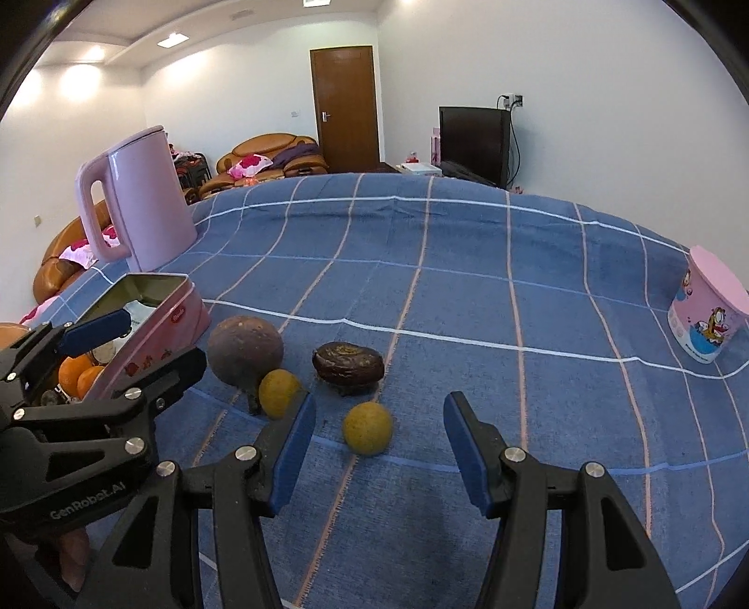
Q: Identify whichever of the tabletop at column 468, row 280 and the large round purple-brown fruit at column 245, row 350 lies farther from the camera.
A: tabletop
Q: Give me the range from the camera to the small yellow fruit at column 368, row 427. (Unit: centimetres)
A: 13.0
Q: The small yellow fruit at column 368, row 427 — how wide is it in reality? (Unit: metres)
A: 0.026
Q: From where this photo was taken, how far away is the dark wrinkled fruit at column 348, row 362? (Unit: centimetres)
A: 15.6
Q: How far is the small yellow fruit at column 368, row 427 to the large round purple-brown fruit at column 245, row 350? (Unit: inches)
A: 3.2
